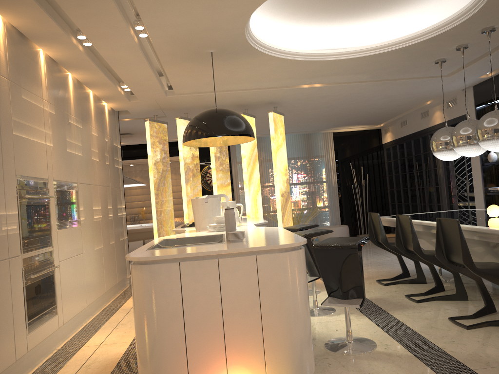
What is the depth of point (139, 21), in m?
3.615
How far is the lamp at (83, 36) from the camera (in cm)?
384.5
